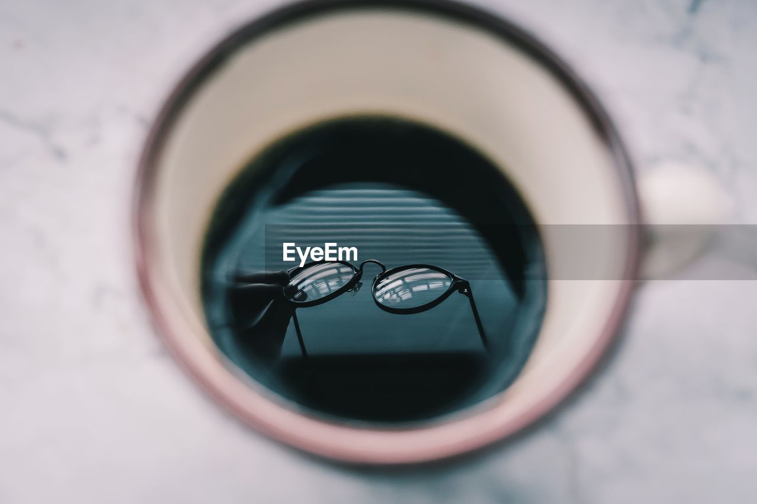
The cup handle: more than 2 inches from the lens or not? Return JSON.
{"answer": true}
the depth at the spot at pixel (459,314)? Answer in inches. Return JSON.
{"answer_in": 5.7}
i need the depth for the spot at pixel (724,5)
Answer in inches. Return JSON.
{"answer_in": 4.7}
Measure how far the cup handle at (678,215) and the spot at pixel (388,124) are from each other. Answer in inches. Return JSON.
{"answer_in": 2.6}
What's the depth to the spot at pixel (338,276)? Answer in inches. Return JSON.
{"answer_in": 5.7}
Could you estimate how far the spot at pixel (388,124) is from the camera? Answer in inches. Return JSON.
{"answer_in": 5.6}
